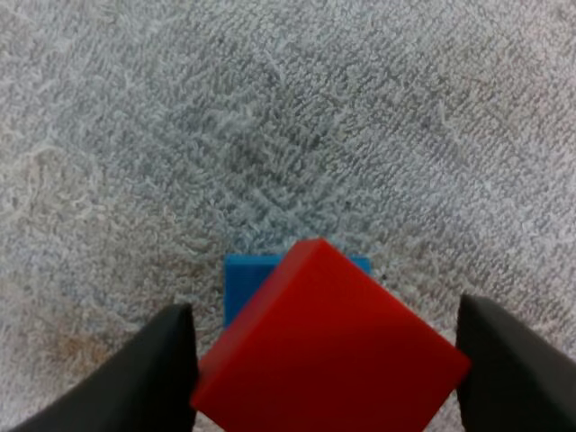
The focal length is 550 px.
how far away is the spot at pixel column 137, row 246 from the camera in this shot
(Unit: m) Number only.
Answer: 0.177
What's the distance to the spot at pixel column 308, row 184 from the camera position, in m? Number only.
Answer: 0.184
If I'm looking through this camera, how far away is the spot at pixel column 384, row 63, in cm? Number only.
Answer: 18.8
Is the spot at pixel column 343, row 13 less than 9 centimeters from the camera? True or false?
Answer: False
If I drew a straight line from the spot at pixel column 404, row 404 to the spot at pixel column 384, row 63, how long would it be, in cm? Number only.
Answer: 12.3
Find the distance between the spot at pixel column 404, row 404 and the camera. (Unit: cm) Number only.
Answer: 10.4
